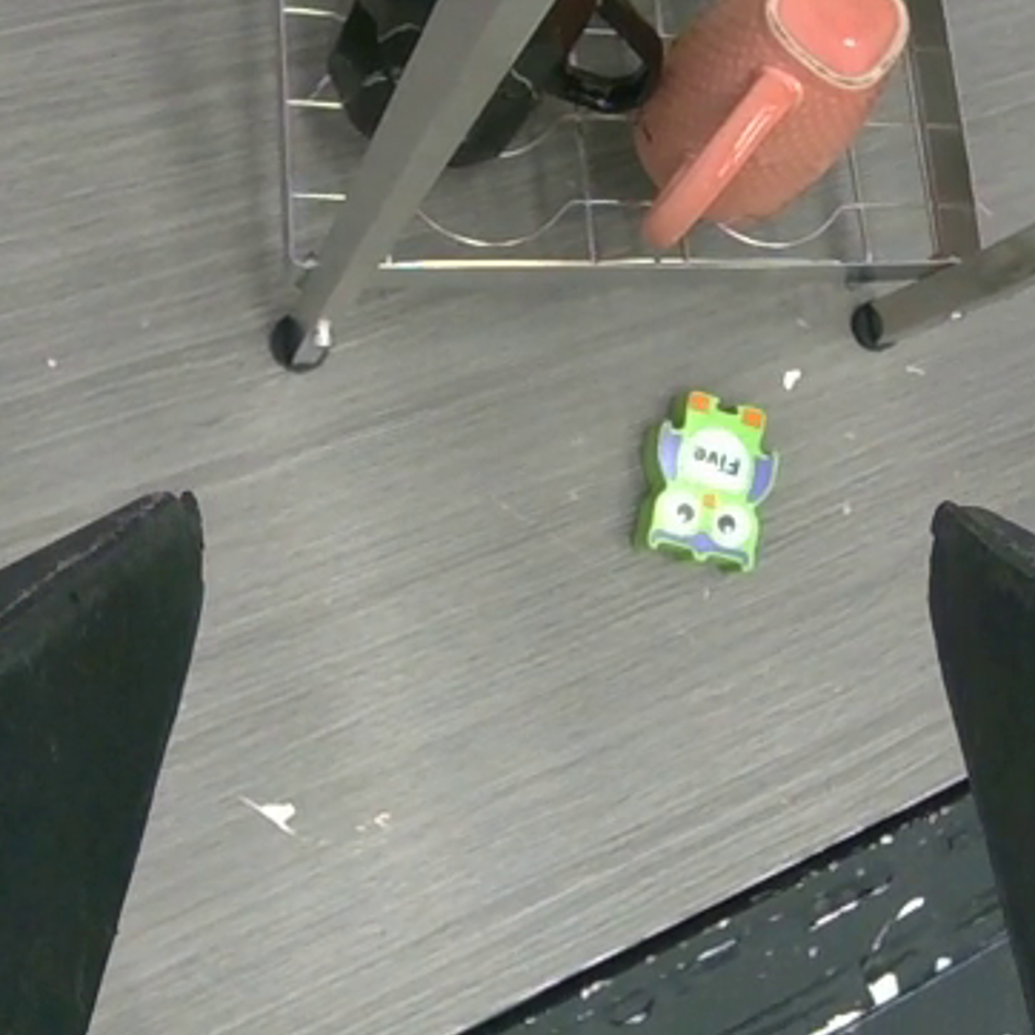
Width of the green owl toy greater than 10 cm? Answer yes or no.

No.

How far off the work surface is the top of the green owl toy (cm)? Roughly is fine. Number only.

2

